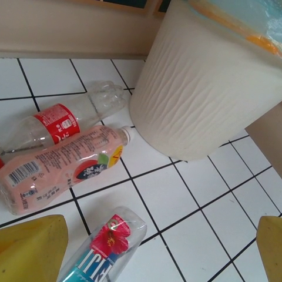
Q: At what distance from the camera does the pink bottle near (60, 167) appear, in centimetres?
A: Around 30.4 centimetres.
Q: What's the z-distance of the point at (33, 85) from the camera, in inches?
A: I'd say 17.1 inches.
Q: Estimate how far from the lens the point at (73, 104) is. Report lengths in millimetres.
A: 398 millimetres or so.
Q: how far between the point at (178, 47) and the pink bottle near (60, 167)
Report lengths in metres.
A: My estimate is 0.226 metres.
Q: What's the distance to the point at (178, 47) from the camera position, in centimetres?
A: 32.0 centimetres or so.
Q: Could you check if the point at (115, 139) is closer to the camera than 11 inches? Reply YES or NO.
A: NO
